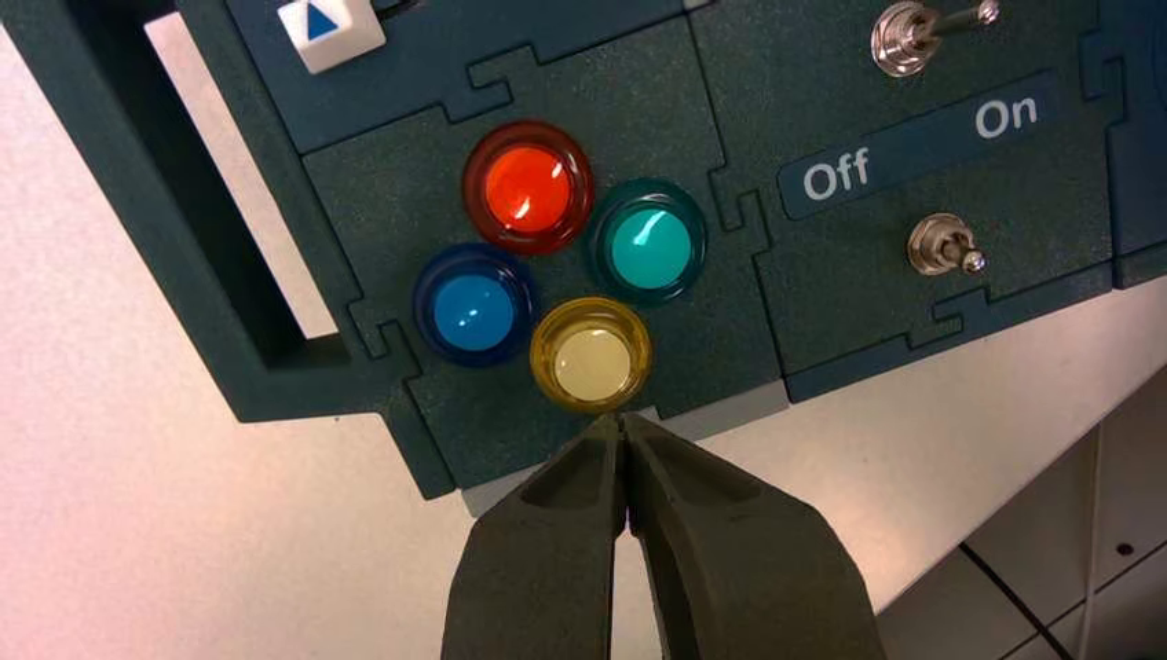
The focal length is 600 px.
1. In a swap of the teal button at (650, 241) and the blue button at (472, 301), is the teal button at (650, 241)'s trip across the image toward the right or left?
Left
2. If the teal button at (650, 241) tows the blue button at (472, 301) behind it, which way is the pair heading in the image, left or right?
Right
